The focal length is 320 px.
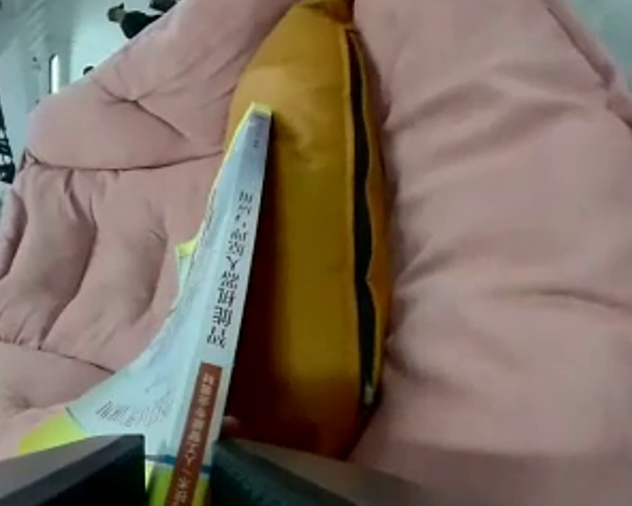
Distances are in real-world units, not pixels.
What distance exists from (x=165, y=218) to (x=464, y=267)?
411 millimetres

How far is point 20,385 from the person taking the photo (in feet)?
0.85

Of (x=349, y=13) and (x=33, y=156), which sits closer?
(x=349, y=13)

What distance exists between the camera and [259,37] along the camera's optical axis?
282mm

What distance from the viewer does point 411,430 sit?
13.1cm

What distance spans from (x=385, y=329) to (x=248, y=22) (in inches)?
11.27

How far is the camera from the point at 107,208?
1.449 ft

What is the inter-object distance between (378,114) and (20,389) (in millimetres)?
470

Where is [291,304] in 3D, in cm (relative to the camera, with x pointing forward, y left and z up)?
(15.3, 1.1, -2.4)

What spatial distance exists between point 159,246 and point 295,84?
1.077 feet

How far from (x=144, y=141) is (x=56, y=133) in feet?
0.63

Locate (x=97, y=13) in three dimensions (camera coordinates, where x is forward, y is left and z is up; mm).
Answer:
(3263, 2667, 3513)

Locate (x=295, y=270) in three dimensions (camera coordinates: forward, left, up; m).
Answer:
(0.159, 0.009, -0.008)

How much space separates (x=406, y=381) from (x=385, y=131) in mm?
150

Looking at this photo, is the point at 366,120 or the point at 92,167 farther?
the point at 92,167

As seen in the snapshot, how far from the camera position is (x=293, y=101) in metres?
0.20

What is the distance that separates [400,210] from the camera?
18.9cm

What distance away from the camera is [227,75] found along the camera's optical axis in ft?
1.07

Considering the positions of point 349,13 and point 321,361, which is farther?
point 349,13

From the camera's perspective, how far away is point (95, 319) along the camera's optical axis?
36.3 cm

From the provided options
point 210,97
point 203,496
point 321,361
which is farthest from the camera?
point 210,97

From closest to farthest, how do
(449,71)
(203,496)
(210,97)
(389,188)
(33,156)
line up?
(203,496) → (449,71) → (389,188) → (210,97) → (33,156)

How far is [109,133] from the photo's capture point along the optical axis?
43.7cm
